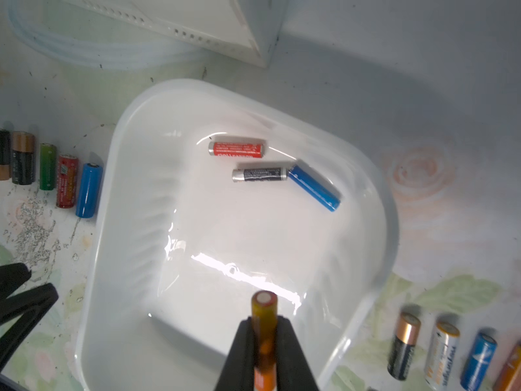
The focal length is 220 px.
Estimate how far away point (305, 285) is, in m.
0.19
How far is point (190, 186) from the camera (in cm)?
19.1
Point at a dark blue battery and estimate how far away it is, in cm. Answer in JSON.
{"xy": [92, 170], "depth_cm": 20.5}
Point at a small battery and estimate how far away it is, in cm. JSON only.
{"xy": [446, 334], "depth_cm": 15.9}
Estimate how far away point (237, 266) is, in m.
0.20
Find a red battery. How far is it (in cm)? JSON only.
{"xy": [66, 162], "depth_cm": 20.9}
